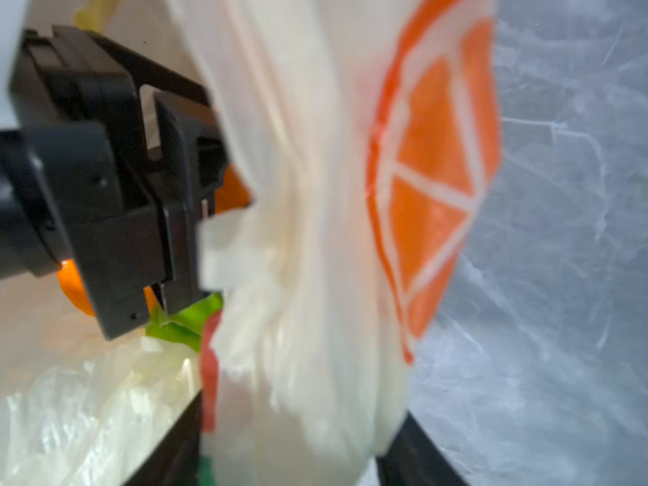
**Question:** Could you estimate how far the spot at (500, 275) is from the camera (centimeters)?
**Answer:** Approx. 18 centimeters.

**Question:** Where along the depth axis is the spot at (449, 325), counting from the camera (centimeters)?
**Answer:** Approx. 18 centimeters.

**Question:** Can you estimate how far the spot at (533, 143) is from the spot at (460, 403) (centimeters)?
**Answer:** Approx. 16 centimeters.

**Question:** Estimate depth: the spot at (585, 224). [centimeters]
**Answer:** Approx. 18 centimeters.

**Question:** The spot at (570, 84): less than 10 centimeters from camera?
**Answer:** No.

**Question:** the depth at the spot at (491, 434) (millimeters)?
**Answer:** Approx. 182 millimeters.

